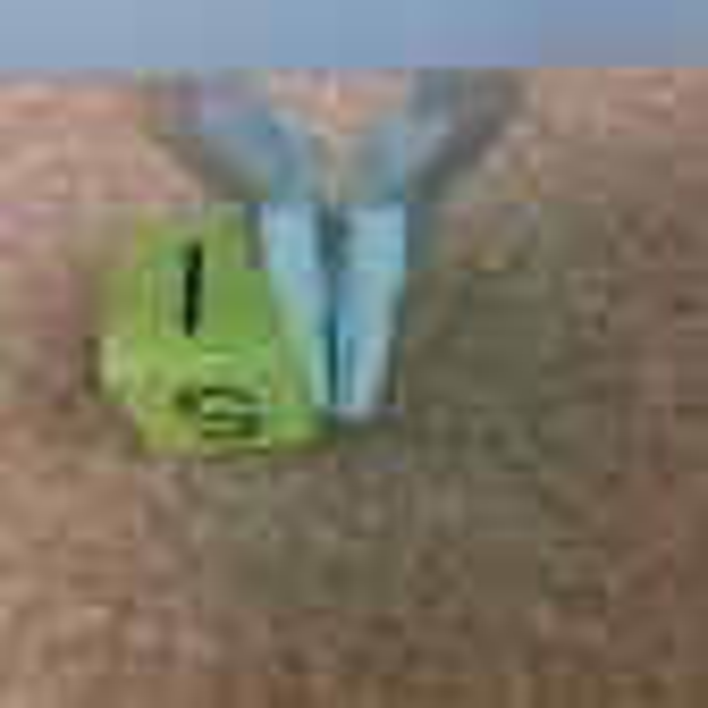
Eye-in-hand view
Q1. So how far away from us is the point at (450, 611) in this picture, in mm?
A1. about 171 millimetres

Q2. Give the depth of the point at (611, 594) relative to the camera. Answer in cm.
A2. about 17.2 centimetres

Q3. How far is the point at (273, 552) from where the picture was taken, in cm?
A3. about 17.6 centimetres

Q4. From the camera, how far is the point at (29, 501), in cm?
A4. about 18.2 centimetres

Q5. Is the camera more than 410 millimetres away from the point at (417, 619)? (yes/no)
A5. no

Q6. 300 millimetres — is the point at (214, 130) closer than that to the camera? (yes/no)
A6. yes

